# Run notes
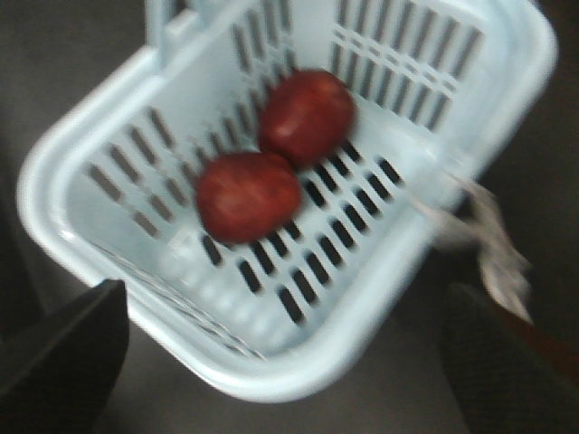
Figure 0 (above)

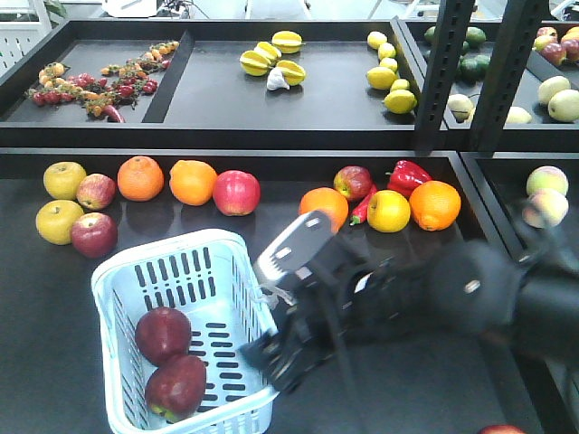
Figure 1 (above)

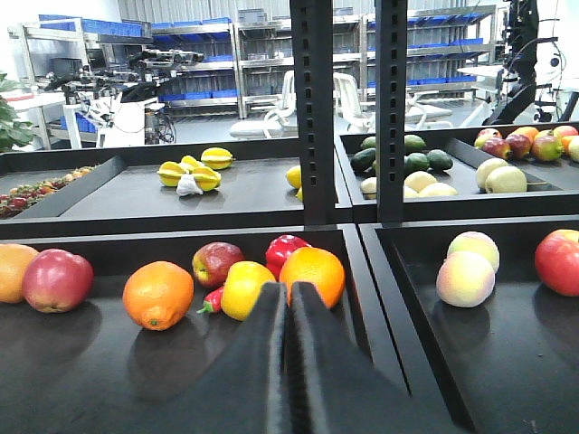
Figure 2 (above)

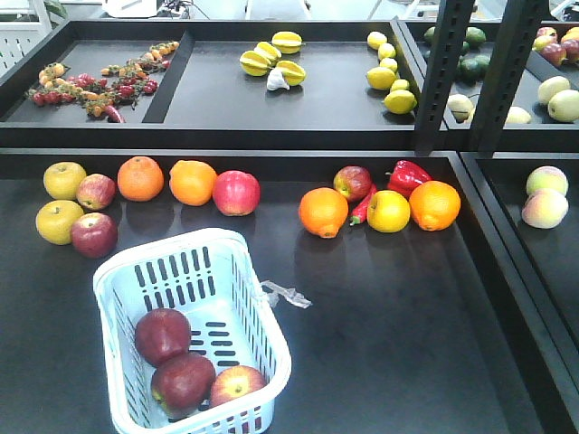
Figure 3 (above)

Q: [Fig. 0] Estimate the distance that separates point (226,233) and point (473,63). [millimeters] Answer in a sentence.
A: The estimated distance from point (473,63) to point (226,233) is 202 mm.
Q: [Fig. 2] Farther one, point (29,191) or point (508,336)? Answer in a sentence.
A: For point (29,191) versus point (508,336), the deeper object is point (29,191).
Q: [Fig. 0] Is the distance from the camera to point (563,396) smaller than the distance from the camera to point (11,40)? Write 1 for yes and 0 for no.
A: 1
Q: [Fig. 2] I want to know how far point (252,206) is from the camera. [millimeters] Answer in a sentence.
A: The z-distance from the camera to point (252,206) is 1070 mm.
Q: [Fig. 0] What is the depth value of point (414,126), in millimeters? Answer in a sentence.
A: Looking through the camera, point (414,126) is about 381 mm away.
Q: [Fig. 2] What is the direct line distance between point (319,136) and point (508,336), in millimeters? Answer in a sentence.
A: The actual distance between point (319,136) and point (508,336) is close to 392 mm.
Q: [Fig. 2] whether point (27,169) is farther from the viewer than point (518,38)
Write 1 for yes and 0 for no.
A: 0
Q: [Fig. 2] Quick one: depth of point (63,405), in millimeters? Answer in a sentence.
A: From the lens, point (63,405) is about 491 mm away.
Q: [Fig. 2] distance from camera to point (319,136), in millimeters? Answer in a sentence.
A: By my estimate, point (319,136) is 732 mm from the camera.
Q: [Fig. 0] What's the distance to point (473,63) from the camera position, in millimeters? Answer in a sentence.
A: The image puts point (473,63) at a depth of 299 mm.
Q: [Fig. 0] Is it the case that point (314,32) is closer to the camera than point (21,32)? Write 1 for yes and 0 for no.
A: 1
